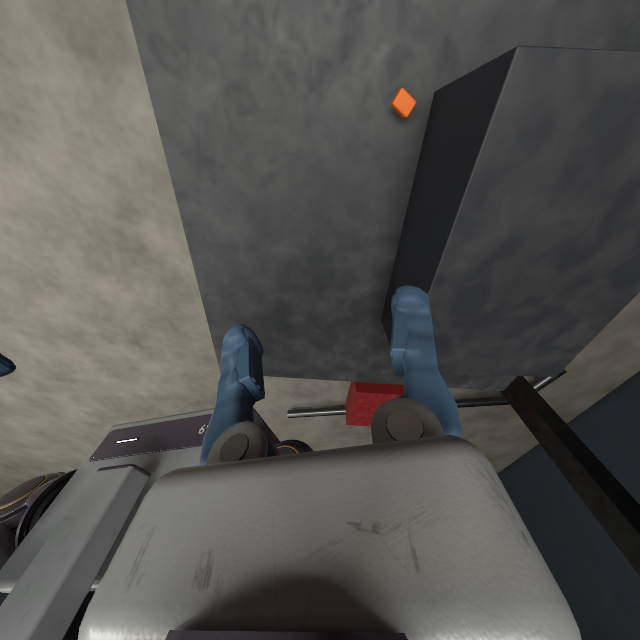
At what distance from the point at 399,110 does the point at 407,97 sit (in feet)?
0.048

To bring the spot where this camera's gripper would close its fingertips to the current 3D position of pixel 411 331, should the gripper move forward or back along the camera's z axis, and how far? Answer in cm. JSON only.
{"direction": "back", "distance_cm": 3.5}

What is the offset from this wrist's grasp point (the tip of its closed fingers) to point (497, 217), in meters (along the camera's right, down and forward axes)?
(0.192, -0.112, 0.123)

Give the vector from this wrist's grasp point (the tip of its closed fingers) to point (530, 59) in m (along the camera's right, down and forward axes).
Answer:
(0.164, -0.206, 0.054)

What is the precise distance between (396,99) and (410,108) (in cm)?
2.2

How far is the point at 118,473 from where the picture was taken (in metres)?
0.292

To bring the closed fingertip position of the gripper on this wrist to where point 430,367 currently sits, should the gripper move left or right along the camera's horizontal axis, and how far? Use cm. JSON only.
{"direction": "right", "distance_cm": 3.5}

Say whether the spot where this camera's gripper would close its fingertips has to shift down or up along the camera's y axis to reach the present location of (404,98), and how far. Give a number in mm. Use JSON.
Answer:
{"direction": "up", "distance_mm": 291}

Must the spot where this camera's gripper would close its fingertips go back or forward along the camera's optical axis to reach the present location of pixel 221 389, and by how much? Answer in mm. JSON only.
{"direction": "back", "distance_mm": 31}

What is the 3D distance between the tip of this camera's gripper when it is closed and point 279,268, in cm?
35.5

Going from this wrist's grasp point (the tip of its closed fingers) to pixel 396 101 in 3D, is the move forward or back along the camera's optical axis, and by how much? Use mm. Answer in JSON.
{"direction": "forward", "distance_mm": 175}

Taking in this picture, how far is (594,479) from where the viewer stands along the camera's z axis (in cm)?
86.6

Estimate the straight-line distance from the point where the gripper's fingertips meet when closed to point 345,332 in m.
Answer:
0.432

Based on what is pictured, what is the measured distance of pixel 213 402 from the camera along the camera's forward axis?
6.619 feet

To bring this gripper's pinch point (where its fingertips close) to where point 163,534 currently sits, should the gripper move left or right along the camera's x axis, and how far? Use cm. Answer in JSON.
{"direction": "left", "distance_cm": 3.0}

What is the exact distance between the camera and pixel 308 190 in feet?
1.218

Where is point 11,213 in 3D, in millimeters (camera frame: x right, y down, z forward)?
(-1499, -517, 1098)

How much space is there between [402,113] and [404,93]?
0.063 feet

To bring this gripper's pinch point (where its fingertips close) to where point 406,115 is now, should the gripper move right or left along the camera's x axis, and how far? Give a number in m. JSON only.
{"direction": "right", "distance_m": 0.116}

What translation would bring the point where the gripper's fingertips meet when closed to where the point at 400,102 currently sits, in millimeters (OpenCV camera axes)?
(105, -288, 175)
